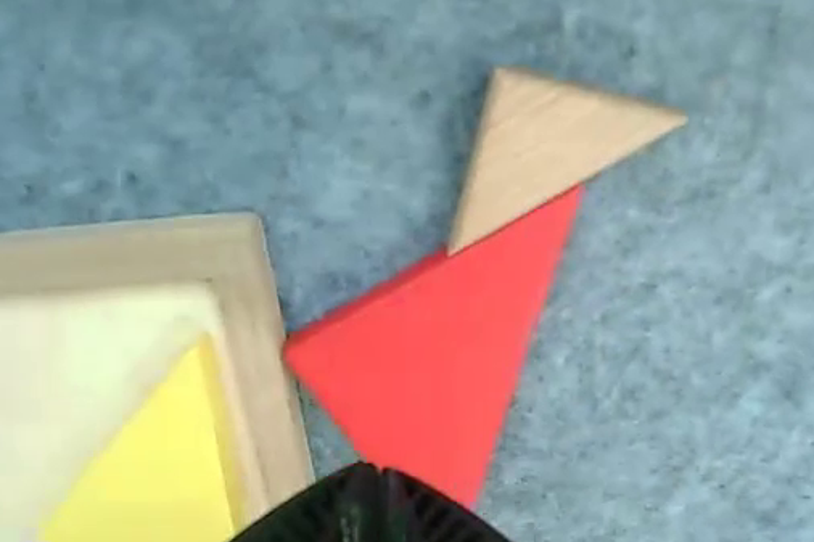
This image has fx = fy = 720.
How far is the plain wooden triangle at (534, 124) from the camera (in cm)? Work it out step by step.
True span ≈ 2.5 cm
Edges: (503, 68), (570, 189)
Apparent span = sqrt((570 - 503)^2 + (189 - 68)^2) = 138 px
Depth = focal length * true span / apparent span = 720 * 2.5 / 138 = 13.0 cm
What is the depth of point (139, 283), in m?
0.144
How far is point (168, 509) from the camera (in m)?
0.170
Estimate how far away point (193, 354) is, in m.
0.150
